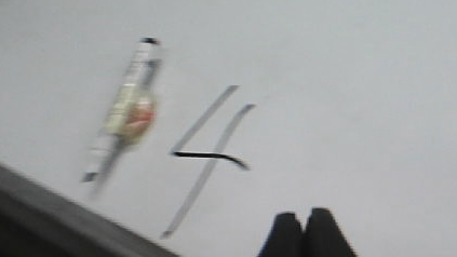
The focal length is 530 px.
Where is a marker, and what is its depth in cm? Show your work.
Pixel: (132, 113)
Edges: (103, 173), (159, 50)
Apparent size = √((159 − 103)² + (173 − 50)²) = 135 px
Actual size ≈ 11.5 cm
Distance from the camera = focal length × actual size ÷ apparent size = 530 × 11.5 ÷ 135 = 45.1 cm
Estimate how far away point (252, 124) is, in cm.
39.8
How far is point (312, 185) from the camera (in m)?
0.356
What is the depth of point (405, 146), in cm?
34.5
